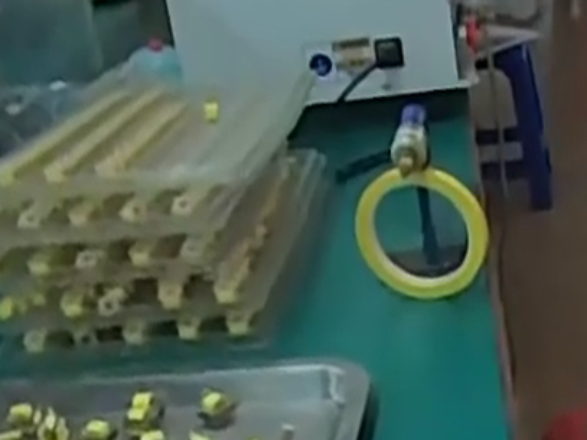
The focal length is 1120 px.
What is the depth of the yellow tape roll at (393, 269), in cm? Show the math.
Edge pixels: (355, 233), (489, 233)
True size ~ 9.8 cm
Apparent size = 489 - 355 = 134 px
Depth = focal length * true size / apparent size = 1120 * 9.8 / 134 = 81.9 cm
